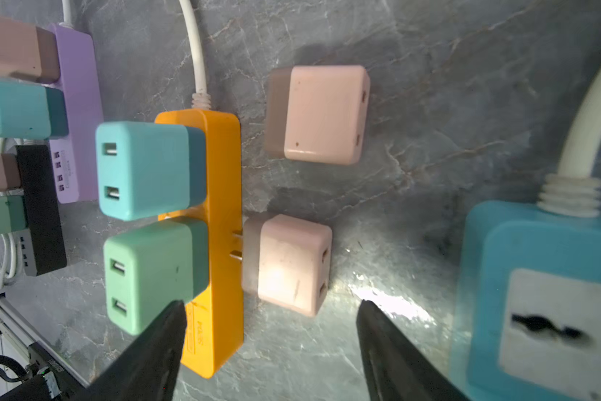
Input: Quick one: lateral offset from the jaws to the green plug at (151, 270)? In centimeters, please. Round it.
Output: 5 centimeters to the left
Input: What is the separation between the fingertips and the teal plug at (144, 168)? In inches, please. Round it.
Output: 3 inches
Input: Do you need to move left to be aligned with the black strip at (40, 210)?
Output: yep
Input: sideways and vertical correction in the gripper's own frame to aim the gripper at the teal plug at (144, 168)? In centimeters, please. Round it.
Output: 5 centimeters to the left; 4 centimeters up
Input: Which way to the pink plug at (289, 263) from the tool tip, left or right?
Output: right
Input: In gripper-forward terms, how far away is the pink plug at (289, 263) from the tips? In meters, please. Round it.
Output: 0.03 meters
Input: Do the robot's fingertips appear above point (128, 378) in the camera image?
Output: yep
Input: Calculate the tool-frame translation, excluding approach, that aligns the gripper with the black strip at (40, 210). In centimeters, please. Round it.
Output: 29 centimeters to the left; 9 centimeters down
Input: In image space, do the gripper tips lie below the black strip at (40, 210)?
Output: yep
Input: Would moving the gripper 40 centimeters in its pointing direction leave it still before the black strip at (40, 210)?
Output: nope
